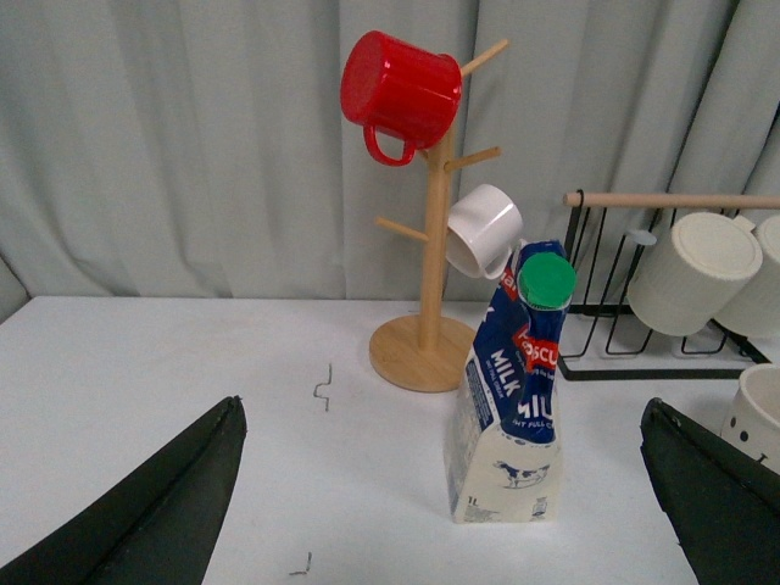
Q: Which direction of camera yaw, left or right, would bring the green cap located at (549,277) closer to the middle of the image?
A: right
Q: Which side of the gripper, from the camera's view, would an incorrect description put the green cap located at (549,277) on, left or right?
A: left
